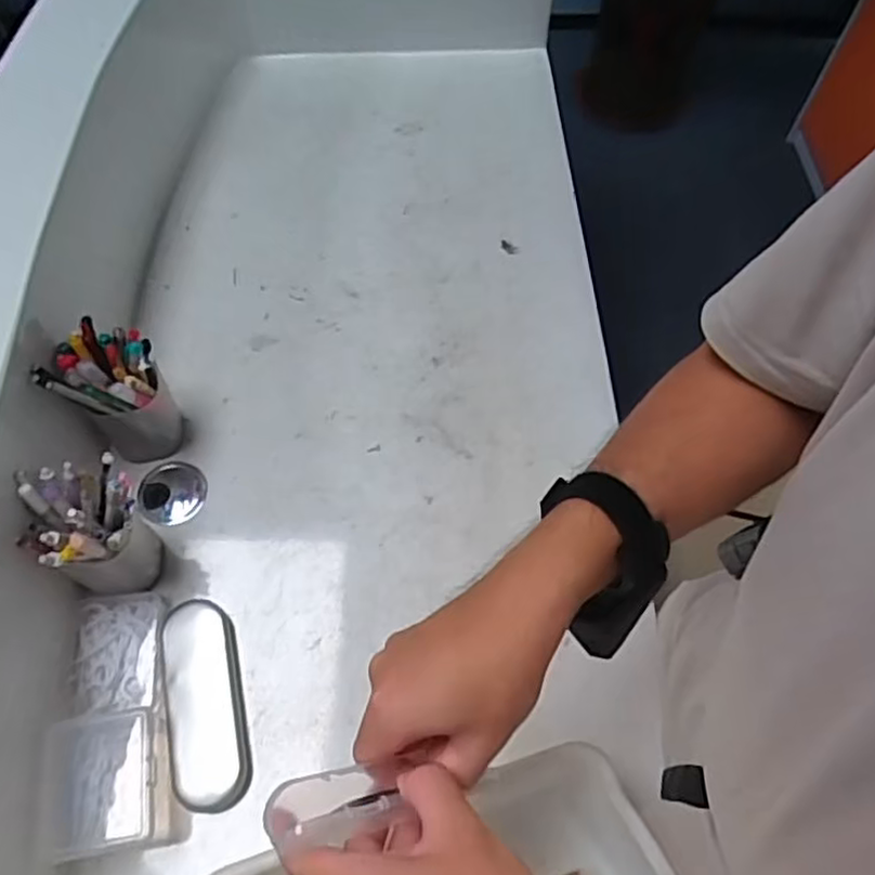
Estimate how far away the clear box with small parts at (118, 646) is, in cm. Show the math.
Edges: (126, 594), (110, 713)
True size ≈ 10.5 cm
Size in pixels = √((126 - 110)² + (713 - 594)²) = 120 px
Focal length ≈ 730 px
Distance from the camera = focal length × true size / size in pixels = 730 × 10.5 / 120 = 63.9 cm
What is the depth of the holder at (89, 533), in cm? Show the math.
Edges: (17, 543), (163, 543)
True size ≈ 12.6 cm
Size in pixels = 163 - 17 = 146 px
Distance from the camera = focal length × true size / size in pixels = 730 × 12.6 / 146 = 63.0 cm
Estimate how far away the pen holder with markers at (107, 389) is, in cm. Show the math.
Edges: (60, 342), (181, 445)
True size ≈ 15.1 cm
Size in pixels = √((181 - 60)² + (445 - 342)²) = 159 px
Distance from the camera = focal length × true size / size in pixels = 730 × 15.1 / 159 = 69.3 cm
